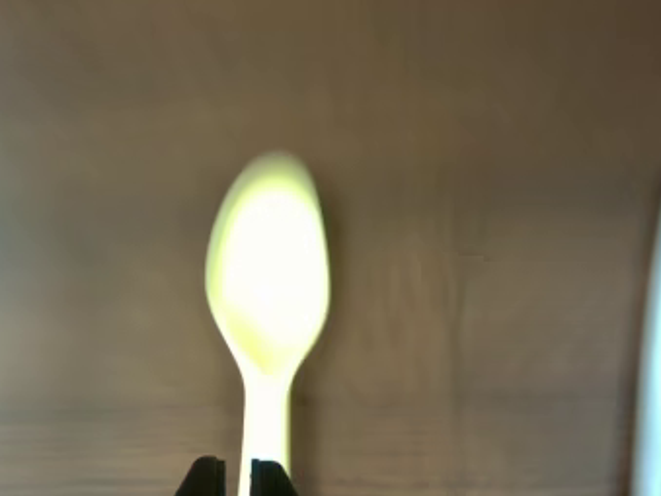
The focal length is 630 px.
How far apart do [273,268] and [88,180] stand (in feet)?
0.209

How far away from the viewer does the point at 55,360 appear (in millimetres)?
180

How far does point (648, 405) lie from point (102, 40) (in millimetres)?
190

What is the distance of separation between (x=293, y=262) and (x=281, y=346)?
0.024m

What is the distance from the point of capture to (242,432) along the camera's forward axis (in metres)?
0.180

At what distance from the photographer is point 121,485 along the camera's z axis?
0.583 ft

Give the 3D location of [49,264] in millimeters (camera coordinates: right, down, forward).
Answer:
(-85, 5, 182)

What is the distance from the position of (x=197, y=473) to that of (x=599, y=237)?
145mm

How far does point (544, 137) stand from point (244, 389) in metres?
0.112

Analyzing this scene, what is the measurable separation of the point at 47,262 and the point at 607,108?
0.556 ft

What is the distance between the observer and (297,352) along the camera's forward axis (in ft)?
0.582

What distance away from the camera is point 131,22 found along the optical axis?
189 mm

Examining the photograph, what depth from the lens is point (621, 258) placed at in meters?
0.189

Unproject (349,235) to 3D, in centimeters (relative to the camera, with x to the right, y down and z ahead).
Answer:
(0.5, -0.4, 18.7)

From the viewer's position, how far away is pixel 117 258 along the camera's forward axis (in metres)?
0.183

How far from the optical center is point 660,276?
0.189m

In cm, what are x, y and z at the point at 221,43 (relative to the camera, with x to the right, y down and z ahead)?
(-3.3, -6.2, 19.0)

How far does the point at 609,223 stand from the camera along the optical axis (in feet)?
0.623
